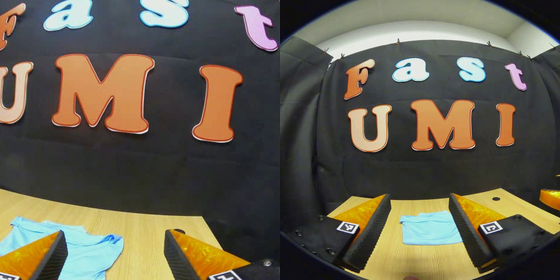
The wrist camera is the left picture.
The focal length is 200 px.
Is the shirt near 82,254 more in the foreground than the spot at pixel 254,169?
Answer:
Yes
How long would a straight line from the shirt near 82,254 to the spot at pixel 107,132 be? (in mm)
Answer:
449
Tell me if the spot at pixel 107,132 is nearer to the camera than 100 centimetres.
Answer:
Yes
